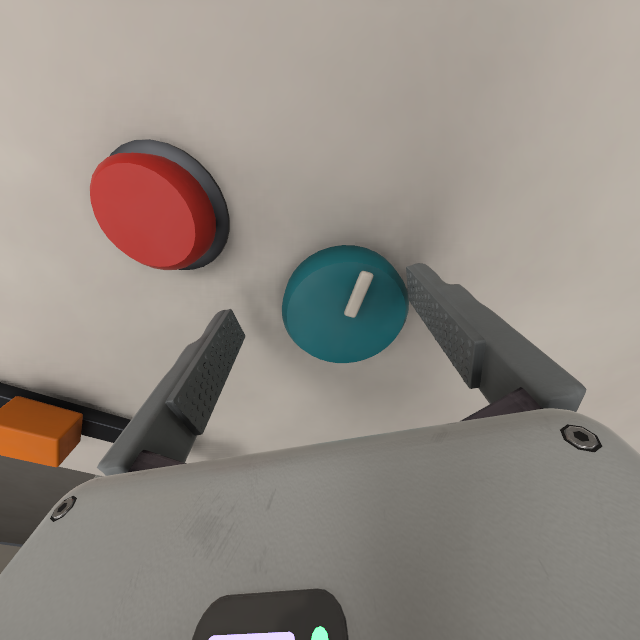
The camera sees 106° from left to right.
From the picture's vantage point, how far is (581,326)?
185 mm

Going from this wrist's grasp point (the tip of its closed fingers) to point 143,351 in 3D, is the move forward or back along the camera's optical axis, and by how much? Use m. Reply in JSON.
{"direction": "forward", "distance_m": 0.049}

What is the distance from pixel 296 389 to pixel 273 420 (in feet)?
0.172

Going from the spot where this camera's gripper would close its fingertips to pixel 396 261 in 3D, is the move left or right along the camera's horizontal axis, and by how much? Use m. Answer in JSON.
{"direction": "right", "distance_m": 0.050}

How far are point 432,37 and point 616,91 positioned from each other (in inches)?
3.65

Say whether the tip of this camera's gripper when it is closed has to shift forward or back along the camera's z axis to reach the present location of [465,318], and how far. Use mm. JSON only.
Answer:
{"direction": "back", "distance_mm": 61}

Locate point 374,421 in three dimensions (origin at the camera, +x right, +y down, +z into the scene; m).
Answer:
(0.056, 0.104, 0.247)

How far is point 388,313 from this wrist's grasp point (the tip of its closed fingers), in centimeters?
4.4

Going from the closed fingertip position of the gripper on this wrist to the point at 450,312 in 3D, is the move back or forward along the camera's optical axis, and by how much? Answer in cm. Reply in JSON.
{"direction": "back", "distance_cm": 5.6}

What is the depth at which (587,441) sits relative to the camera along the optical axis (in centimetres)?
3.5

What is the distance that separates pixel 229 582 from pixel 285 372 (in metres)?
0.177

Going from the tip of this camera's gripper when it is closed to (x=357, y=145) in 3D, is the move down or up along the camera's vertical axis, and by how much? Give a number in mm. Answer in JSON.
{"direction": "up", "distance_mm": 80}

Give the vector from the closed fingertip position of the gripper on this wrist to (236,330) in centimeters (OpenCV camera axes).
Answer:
(-5.0, 1.6, 0.0)

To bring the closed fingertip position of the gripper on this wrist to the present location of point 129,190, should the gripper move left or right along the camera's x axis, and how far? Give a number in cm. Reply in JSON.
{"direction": "left", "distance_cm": 8.9}

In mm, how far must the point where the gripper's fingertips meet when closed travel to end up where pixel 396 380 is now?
117

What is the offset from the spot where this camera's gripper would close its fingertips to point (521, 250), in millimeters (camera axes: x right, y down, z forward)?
(129, -35, 7)

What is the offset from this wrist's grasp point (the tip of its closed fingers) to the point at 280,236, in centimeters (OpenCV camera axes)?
(-2.4, -4.2, 0.2)

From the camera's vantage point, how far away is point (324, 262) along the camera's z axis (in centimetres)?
13.7

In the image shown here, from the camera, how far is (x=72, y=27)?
0.332 feet

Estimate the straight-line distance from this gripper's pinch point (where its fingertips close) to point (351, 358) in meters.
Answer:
0.050
